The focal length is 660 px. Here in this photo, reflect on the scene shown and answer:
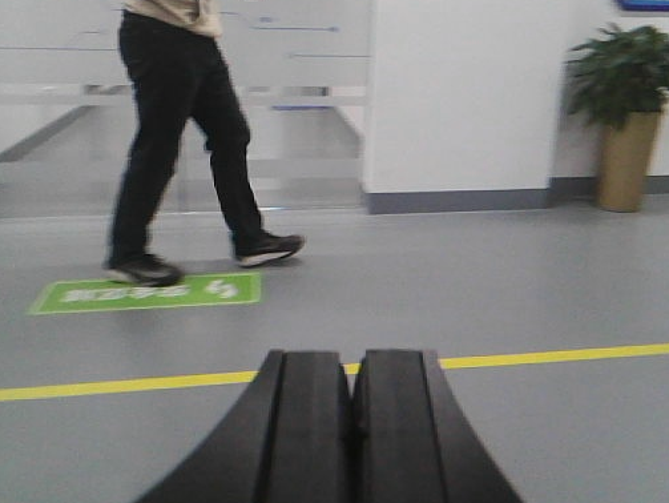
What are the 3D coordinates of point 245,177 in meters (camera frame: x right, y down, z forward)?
(-0.340, -0.280, 2.473)

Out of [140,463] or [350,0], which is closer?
[140,463]

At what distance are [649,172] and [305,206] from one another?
1892 mm

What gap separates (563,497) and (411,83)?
205.7cm

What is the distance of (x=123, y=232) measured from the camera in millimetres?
2297

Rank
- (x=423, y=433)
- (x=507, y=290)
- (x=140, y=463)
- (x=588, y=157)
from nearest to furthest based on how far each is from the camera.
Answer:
(x=423, y=433), (x=140, y=463), (x=507, y=290), (x=588, y=157)

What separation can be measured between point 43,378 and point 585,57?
268.7 centimetres

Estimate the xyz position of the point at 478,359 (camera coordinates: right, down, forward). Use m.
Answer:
(0.411, 0.310, 1.902)

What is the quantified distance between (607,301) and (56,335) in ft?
5.855

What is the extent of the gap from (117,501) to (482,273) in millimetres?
1538

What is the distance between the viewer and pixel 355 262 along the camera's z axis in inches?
100.67

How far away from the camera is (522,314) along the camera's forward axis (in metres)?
2.168

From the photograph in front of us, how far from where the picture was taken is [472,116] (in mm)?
3093

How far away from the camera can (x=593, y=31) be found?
3254 millimetres

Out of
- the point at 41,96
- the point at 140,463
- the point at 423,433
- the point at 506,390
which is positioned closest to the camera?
the point at 423,433

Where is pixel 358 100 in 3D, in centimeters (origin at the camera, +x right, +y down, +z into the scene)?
(11.1, -71.0, 303.8)

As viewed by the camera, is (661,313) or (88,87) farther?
(88,87)

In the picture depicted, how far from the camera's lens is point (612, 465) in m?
1.496

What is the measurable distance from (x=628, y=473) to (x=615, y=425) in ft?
0.556

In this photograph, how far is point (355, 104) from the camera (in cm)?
304.1

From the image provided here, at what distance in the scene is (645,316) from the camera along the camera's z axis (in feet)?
7.087

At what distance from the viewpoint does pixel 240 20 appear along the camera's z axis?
2839mm

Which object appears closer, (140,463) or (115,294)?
(140,463)
